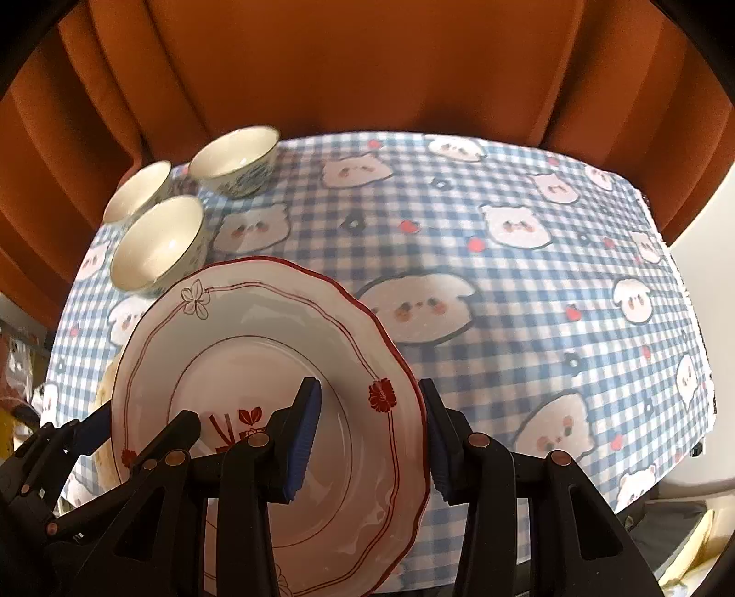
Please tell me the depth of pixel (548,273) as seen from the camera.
28.5 centimetres
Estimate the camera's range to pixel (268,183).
35.1 centimetres
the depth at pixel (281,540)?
9.6 centimetres
